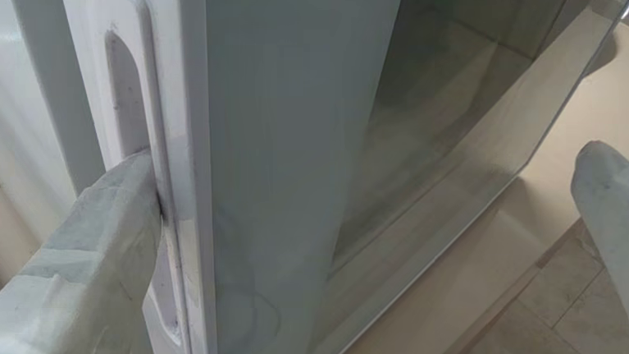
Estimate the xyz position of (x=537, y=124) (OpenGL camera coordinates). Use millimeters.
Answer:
(184, 43, -436)

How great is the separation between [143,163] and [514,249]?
15.77 inches

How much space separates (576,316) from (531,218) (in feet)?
3.839

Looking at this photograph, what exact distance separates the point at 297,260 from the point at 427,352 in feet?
0.745

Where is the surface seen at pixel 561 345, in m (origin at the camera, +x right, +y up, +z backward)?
(0.668, -0.455, -1.411)

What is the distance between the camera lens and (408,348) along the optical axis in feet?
1.294

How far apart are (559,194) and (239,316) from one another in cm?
42.0

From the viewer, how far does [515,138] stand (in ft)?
1.366

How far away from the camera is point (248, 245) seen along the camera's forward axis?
175mm

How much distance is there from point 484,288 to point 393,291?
3.32 inches

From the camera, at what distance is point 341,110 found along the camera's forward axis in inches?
6.70

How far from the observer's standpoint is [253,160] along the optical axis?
14.9 cm

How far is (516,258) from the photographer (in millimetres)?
460

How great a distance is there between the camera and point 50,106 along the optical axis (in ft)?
0.588

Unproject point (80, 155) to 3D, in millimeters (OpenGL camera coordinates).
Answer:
(-85, 8, -198)

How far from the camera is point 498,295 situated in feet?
1.421

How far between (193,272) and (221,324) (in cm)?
3.5

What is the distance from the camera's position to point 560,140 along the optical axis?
0.573 m
